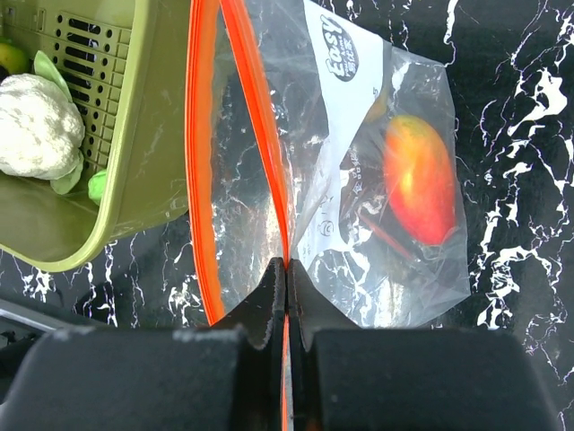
Prompt: Longest visible extent of the red tomato? (in m) Round it.
Response: 0.12m.

Prompt: Would you say the red tomato is wider than 0.1m? True or false?
Response: False.

Prompt: Quick one: depth of the red tomato? (in m) Round it.
Response: 0.32m.

Prompt: From where this photo was taken, how far away is the zip-top bag? (in m) Round it.
Response: 0.36m.

